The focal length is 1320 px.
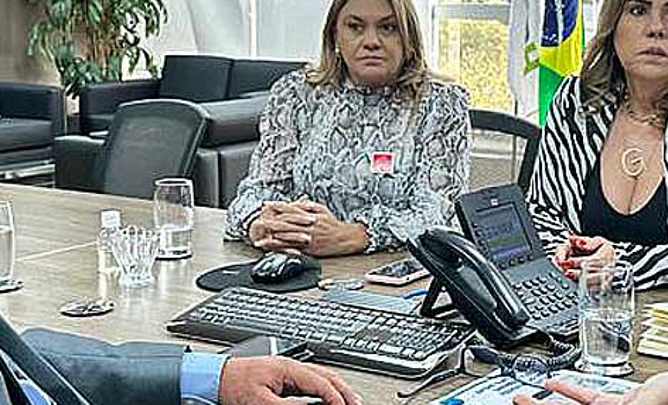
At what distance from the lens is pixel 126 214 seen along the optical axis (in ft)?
10.6

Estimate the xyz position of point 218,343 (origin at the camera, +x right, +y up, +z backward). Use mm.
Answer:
(-174, -214, -2008)

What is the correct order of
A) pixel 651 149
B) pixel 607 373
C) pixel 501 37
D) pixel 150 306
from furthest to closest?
pixel 501 37
pixel 651 149
pixel 150 306
pixel 607 373

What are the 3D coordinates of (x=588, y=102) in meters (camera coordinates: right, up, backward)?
(0.59, 0.23, -3.05)

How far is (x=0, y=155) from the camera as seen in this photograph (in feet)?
26.6

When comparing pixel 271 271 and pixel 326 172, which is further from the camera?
pixel 326 172

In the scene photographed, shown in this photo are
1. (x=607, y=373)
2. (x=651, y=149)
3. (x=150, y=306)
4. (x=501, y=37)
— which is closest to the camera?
(x=607, y=373)

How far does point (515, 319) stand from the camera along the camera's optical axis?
1.90 meters

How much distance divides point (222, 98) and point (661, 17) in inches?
243

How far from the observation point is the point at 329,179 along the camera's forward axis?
10.7ft

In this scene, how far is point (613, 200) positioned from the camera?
9.72 feet

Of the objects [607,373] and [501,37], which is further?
[501,37]

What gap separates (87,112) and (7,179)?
2.98 ft

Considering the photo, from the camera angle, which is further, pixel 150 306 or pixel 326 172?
pixel 326 172

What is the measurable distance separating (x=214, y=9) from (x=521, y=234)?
785 cm

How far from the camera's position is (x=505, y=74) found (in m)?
8.24

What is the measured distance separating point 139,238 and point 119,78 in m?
7.22

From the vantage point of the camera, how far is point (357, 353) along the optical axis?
1874mm

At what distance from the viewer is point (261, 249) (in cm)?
273

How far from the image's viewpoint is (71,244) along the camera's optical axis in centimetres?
287

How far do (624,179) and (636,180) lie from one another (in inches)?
1.1

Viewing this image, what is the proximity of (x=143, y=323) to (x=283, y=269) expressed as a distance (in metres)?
0.32

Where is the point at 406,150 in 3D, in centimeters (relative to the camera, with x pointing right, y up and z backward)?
(18, 13, -323)
